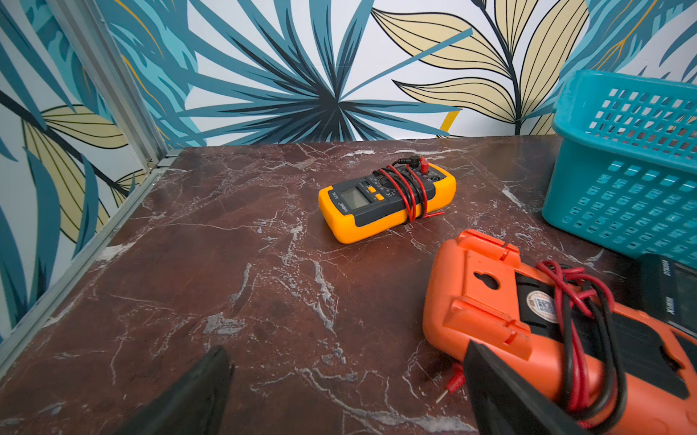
To place a caption next to the face-down orange multimeter seen at (482, 287) outside the gap between the face-down orange multimeter seen at (482, 287) and the gripper, should it sit to the left or right of the face-down orange multimeter seen at (482, 287)? right
To open up the sideways distance to the face-down orange multimeter seen at (482, 287), should the arm shift left or right as seen by the wrist camera? left
